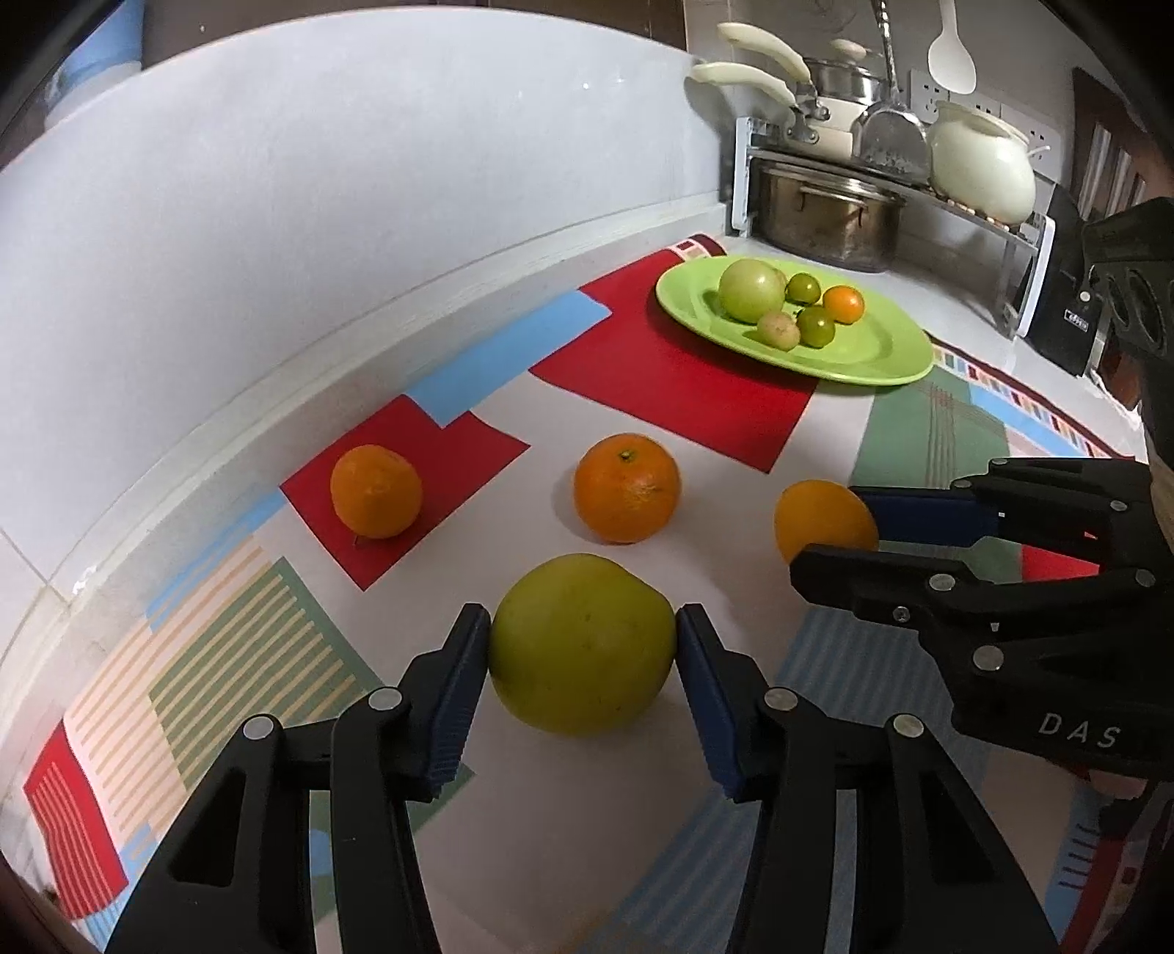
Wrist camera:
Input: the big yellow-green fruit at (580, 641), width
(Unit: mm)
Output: 45
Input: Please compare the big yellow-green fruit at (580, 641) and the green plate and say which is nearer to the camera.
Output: big yellow-green fruit
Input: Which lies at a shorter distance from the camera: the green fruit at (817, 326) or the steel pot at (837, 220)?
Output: green fruit
